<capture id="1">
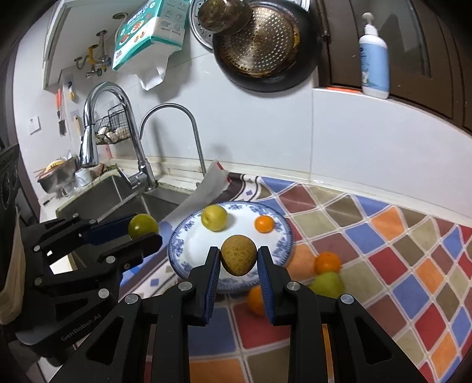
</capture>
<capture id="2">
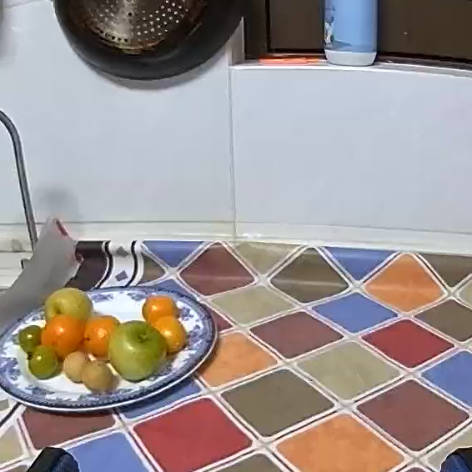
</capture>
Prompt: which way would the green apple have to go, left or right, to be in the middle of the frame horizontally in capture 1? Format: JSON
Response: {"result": "left"}

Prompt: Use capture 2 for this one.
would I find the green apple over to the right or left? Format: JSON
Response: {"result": "left"}

